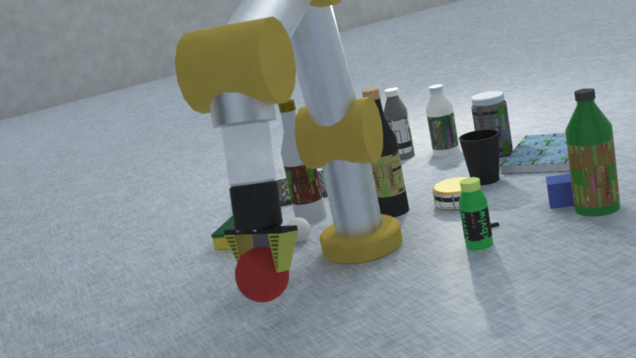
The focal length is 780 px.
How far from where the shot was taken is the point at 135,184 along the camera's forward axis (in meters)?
2.039

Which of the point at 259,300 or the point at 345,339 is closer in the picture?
the point at 259,300

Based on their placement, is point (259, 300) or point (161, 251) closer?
point (259, 300)

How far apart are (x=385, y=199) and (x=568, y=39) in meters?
1.658

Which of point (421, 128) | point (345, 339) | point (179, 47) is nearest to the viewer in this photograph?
point (179, 47)

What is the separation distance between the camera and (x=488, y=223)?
1190mm

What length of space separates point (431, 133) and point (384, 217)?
444mm

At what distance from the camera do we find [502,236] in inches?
48.40

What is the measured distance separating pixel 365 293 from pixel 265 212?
27.2cm

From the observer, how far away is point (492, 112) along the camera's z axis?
5.200ft

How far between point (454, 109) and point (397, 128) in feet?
1.448

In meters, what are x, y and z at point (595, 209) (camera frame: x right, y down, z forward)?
(0.434, 0.048, 1.225)

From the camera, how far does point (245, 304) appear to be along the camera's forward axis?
1.181 metres

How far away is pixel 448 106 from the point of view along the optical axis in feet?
5.521

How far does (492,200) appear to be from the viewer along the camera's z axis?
1.389 m

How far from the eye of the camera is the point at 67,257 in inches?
61.94

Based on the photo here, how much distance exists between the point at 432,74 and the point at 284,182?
3.648ft

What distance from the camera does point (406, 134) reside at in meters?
1.733

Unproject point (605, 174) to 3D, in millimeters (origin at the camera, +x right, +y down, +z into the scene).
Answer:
(444, -7, 1207)

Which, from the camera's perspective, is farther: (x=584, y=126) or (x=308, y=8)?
(x=584, y=126)

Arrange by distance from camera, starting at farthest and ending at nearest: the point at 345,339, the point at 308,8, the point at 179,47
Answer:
the point at 308,8
the point at 345,339
the point at 179,47

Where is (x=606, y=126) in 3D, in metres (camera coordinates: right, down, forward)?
(0.440, -0.079, 1.193)

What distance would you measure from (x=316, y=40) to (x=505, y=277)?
1.413 feet
